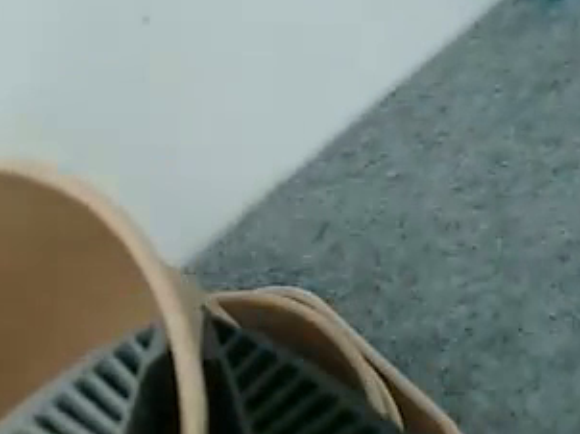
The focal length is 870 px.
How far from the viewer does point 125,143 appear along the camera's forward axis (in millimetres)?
390

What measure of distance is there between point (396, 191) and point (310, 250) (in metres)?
0.05

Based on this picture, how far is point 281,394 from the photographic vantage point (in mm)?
106

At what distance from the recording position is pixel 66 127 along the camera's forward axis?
0.37m

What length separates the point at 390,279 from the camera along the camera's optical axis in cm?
38.3

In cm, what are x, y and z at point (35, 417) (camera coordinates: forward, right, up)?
(9.8, -2.9, -2.2)

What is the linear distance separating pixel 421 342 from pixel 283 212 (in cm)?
9.9

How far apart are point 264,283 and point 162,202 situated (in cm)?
6.6

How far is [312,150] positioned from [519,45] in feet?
0.40

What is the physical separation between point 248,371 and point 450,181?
0.31 metres

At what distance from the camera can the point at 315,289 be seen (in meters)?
0.39

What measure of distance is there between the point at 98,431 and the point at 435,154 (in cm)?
33.8

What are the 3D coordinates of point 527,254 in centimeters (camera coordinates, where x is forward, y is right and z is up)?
(37.4, 10.1, -1.6)

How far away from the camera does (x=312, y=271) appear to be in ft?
1.30

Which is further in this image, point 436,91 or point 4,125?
point 436,91

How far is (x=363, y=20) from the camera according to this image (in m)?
0.45

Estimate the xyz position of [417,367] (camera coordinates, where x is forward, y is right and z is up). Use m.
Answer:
(0.355, 0.052, -0.061)

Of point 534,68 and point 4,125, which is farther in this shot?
point 534,68

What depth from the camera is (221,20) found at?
15.28 inches

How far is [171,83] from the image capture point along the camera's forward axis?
38.9cm
